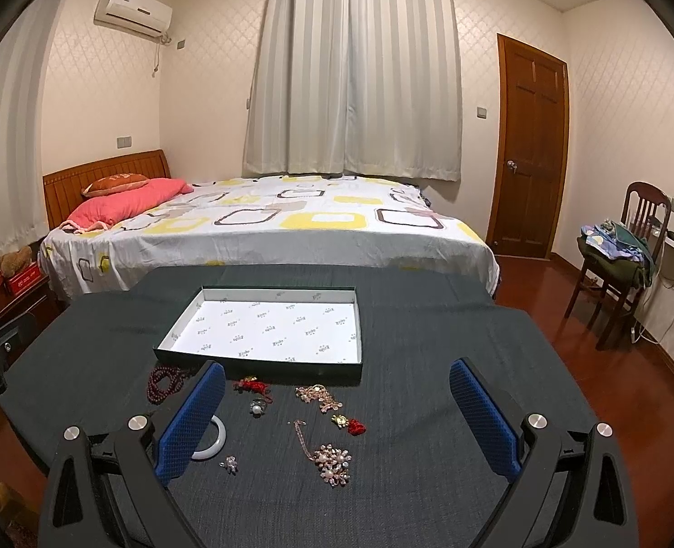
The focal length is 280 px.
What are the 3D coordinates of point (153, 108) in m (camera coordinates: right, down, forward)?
(-1.638, -1.500, 1.752)

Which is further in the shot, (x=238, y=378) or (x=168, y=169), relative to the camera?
(x=168, y=169)

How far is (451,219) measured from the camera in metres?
0.965

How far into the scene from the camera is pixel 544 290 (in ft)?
5.510

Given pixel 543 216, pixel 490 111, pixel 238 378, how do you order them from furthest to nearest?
1. pixel 543 216
2. pixel 490 111
3. pixel 238 378

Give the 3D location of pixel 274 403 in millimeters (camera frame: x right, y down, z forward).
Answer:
(-83, 170, 332)

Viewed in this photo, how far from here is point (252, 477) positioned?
232mm

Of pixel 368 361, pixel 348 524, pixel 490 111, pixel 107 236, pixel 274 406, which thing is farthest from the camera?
pixel 490 111

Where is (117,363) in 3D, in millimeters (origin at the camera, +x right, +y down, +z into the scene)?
(-392, 154, 360)

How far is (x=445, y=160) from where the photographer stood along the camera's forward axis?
190.2 centimetres

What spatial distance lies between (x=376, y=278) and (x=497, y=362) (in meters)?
0.373

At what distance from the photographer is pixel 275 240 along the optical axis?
778 mm

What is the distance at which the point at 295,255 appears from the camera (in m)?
0.778

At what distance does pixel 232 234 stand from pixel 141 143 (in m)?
1.933

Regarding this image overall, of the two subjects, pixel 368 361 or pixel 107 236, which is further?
pixel 107 236

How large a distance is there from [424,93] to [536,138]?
3.593 feet

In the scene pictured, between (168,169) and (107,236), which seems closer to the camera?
(107,236)

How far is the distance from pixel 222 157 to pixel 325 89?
3.336 ft

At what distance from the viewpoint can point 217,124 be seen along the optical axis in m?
1.937

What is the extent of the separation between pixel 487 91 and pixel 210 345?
2498mm

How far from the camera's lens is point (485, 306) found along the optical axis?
538 millimetres

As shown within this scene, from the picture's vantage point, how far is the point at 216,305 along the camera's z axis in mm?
540

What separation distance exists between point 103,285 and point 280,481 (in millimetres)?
1115
